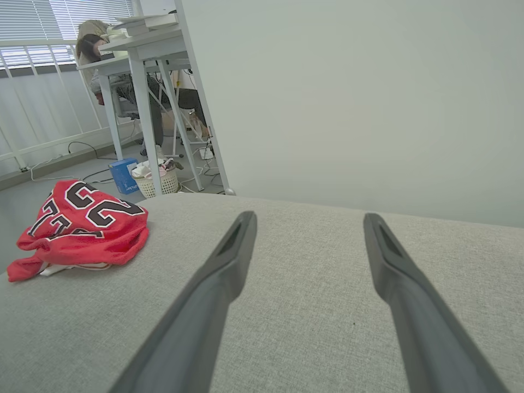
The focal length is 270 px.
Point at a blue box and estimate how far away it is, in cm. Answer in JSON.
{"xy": [123, 170], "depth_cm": 166.7}
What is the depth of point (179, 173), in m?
1.923
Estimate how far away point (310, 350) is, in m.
0.229
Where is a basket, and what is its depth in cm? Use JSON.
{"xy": [168, 179], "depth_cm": 154.4}
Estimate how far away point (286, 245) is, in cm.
36.7
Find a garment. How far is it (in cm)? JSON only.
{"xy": [89, 230], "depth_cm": 39.3}
